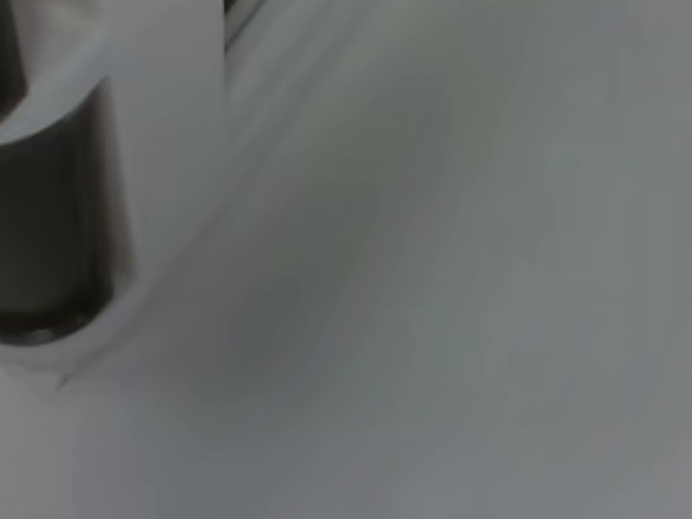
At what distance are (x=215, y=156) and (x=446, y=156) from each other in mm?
53

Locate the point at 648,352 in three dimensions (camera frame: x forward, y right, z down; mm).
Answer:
(295, 56, 17)

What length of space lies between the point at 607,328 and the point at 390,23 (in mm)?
73

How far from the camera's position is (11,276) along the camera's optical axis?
24.9 centimetres

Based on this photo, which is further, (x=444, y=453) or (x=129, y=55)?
(x=444, y=453)

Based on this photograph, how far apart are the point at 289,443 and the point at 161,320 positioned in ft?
0.107

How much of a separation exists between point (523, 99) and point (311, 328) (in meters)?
0.064

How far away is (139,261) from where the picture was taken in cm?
26.6

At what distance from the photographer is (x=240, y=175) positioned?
0.961ft

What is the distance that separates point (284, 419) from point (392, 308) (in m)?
0.030

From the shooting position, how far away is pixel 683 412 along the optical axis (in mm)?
292

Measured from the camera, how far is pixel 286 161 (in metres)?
0.297

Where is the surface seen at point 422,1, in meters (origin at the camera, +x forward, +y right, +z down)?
(0.309, 0.016, -0.052)

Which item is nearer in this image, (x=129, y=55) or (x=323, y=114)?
(x=129, y=55)

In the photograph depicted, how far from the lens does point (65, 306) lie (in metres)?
0.263

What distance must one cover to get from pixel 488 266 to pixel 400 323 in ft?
0.068

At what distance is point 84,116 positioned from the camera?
0.207 m

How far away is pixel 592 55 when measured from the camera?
0.312 metres

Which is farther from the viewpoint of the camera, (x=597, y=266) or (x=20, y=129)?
(x=597, y=266)

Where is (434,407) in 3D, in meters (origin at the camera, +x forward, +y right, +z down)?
(0.287, 0.016, 0.027)

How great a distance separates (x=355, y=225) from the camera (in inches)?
11.63
